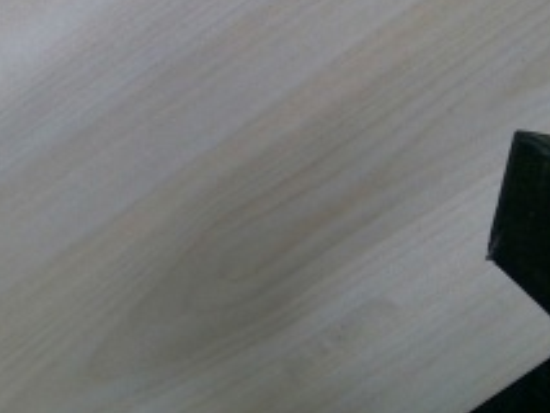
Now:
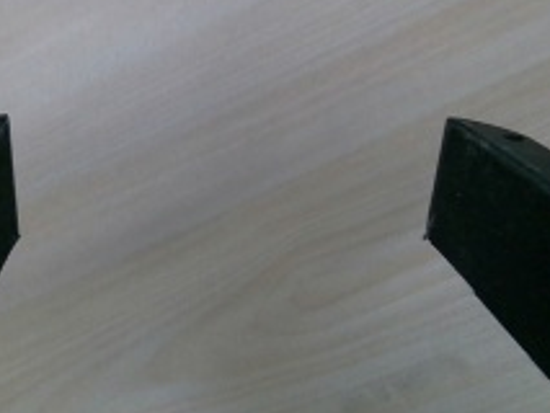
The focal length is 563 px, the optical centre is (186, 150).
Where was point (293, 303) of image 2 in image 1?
[220, 277]
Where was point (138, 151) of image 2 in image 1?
[42, 153]
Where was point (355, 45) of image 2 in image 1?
[240, 12]
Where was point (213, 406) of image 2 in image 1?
[159, 394]
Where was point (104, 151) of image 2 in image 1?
[8, 159]
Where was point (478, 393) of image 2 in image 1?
[409, 330]
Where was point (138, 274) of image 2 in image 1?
[63, 278]
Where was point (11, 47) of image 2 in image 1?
out of view
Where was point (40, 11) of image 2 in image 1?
out of view
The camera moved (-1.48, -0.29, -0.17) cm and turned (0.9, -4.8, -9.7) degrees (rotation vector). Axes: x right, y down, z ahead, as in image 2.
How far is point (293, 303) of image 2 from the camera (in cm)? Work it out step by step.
In image 1: (220, 277)
Lens distortion: small
Corrected for the turn = (220, 277) rotated by (-0.9, 4.8, 9.7) degrees = (245, 295)
Disparity in x = 245 - 293 = -48 px
Pixels from centre = 245 - 186 = 59 px
Depth = (focal length * move right - pixels from centre * move ahead) / disparity = (563 * (-1.48) - 59 * (-0.17)) / (-48) = (-833.24 - (-10.03)) / (-48) = -823.21 / (-48) = 17.2 cm
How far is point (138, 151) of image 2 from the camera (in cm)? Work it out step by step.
In image 1: (42, 153)
Lens distortion: small
Corrected for the turn = (42, 153) rotated by (-0.9, 4.8, 9.7) degrees = (92, 142)
Disparity in x = 92 - 138 = -46 px
Pixels from centre = 92 - 186 = -94 px
Depth = (focal length * move right - pixels from centre * move ahead) / disparity = (563 * (-1.48) - (-94) * (-0.17)) / (-46) = (-833.24 - 15.98) / (-46) = -849.22 / (-46) = 18.5 cm
